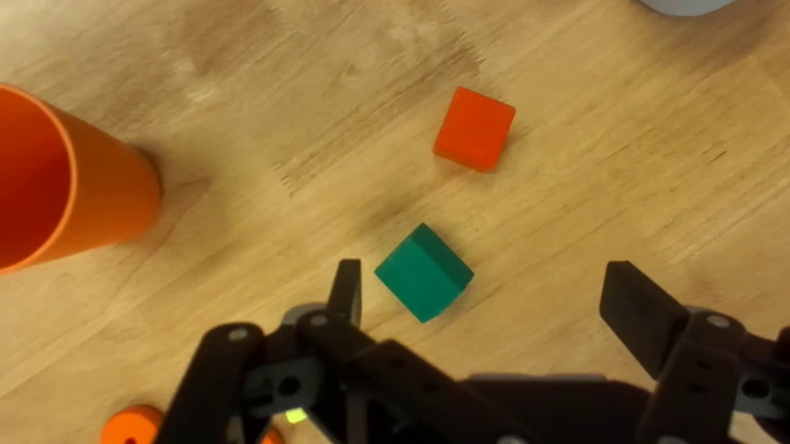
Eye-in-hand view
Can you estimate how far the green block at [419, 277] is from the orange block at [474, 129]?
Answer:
79 mm
